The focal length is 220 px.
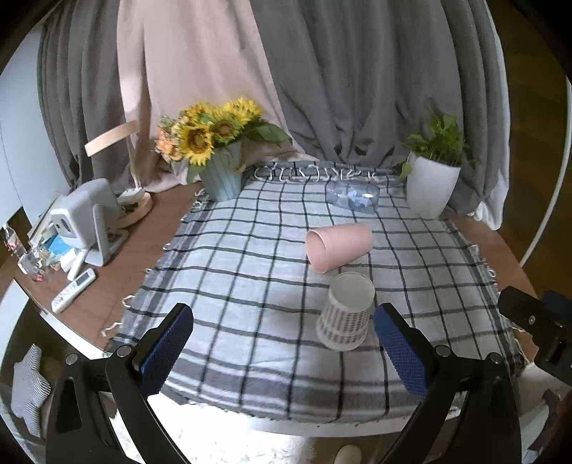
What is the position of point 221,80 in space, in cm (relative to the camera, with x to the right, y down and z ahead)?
(-17.8, -43.3, 49.6)

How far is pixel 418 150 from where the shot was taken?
1.332ft

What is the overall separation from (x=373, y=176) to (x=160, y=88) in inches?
27.34

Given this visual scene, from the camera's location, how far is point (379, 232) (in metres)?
0.44

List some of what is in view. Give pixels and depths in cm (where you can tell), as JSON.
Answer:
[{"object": "pink cup", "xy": [337, 247], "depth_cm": 33.0}, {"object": "remote", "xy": [72, 289]}, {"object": "sunflower pot", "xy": [218, 156]}, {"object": "clear plastic container", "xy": [352, 196]}, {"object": "checked cloth", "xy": [249, 285], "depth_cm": 34.7}, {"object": "white plant pot", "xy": [432, 178], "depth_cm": 40.6}]

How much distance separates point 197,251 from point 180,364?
0.762 feet

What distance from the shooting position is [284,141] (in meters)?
0.62

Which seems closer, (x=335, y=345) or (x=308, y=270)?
(x=335, y=345)

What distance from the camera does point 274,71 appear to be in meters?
0.50

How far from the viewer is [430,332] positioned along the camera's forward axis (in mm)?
248

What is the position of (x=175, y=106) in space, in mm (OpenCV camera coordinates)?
(-320, -373, 505)

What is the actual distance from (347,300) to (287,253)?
0.20 metres

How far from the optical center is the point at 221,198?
1.887 ft

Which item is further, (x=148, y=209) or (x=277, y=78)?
(x=148, y=209)

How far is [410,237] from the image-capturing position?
419 millimetres

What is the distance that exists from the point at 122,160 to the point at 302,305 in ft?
2.92

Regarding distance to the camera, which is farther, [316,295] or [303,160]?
[303,160]

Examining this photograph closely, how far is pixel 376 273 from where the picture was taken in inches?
13.83
